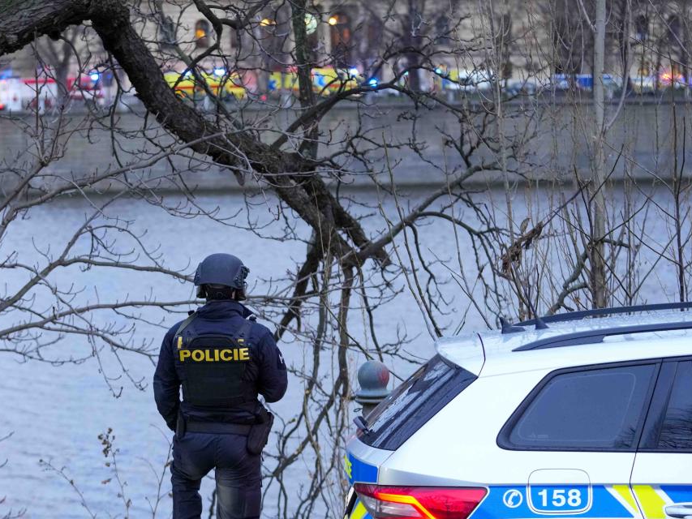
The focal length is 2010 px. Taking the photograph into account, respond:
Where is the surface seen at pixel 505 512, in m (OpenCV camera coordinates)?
(0.47, 0.75, 5.94)

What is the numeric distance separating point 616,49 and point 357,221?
6.41 meters

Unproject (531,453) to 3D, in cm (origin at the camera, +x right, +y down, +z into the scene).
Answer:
(56, 58, 604)

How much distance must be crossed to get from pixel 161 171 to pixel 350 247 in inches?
2183

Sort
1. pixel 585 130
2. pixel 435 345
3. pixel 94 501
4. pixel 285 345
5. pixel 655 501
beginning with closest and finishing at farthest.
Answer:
1. pixel 655 501
2. pixel 435 345
3. pixel 585 130
4. pixel 94 501
5. pixel 285 345

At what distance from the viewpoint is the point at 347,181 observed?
16.2 metres

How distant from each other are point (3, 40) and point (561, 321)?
5.00 metres

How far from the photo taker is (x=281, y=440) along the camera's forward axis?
18.5m

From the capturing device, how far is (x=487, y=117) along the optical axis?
17478mm

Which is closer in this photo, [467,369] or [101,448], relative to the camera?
[467,369]

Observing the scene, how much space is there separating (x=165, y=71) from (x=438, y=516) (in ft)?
46.6

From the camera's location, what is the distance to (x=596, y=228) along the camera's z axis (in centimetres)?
1252

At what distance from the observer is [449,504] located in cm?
599

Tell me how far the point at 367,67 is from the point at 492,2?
8.07m

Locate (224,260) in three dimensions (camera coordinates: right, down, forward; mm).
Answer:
(-576, 6, 9526)

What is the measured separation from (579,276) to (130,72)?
397cm

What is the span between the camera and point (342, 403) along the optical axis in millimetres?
14383

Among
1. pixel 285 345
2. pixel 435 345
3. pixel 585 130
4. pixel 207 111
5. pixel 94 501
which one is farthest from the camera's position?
pixel 285 345

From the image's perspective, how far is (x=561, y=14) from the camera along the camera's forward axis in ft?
46.0

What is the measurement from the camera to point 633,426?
6.06m

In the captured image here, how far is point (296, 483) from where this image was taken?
22206mm

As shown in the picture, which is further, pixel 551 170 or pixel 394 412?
pixel 551 170

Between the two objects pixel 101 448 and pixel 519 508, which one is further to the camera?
pixel 101 448
